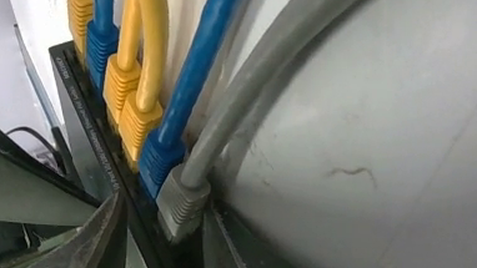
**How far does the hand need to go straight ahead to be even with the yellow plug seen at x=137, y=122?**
around 1.4 centimeters

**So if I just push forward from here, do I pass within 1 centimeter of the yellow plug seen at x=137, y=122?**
no

